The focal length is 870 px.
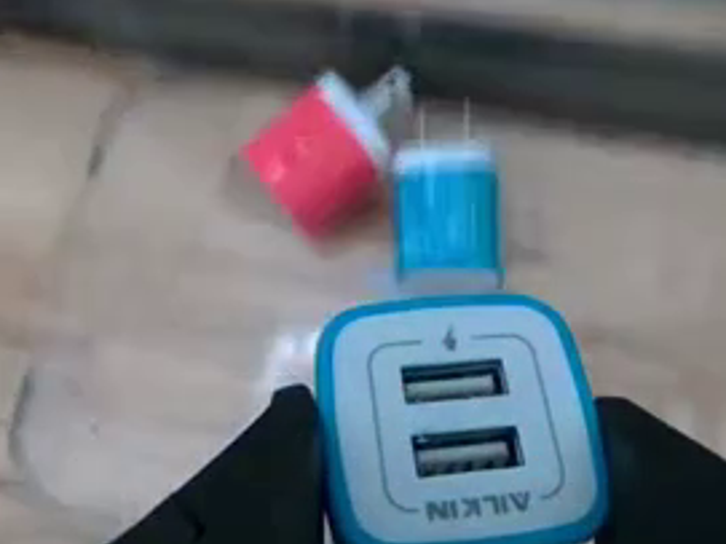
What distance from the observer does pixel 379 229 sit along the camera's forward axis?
0.876 feet

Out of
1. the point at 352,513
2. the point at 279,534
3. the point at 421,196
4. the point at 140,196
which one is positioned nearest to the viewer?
the point at 279,534

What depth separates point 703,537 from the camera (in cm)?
7.1

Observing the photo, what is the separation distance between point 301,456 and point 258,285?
7.26 inches

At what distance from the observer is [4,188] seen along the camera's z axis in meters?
0.289

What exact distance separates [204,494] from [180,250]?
0.204m

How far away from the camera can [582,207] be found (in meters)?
0.260

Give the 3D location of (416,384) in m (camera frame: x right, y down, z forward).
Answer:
(0.006, 0.013, 0.103)

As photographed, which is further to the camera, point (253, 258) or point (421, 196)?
point (253, 258)

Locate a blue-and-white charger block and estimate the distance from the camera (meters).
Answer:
(459,456), 0.099 meters

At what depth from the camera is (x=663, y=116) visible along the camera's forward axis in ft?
0.849

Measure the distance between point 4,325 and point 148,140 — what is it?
75 millimetres

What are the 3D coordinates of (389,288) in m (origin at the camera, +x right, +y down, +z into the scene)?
(0.008, 0.005, 0.261)

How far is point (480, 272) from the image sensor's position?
232mm

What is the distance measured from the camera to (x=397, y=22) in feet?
0.874

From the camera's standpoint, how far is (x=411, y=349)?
104 mm

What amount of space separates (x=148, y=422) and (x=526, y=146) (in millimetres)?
142

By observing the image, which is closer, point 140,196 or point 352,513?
point 352,513
